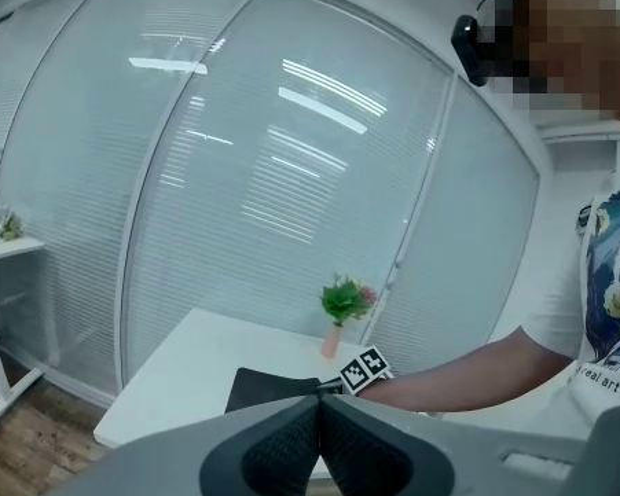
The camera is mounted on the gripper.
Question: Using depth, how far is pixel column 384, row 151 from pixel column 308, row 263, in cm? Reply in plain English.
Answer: Straight-line distance, pixel column 384, row 151 to pixel column 308, row 263: 61.2 cm.

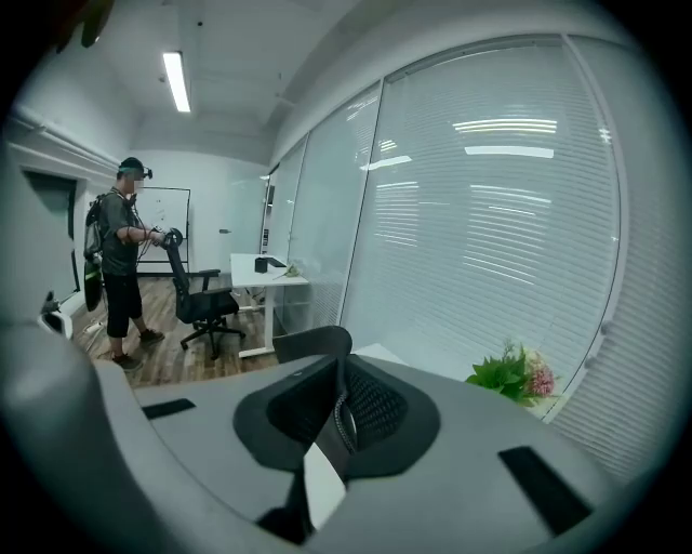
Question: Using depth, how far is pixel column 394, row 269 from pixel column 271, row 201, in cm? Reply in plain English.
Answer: Straight-line distance, pixel column 394, row 269 to pixel column 271, row 201: 363.7 cm.

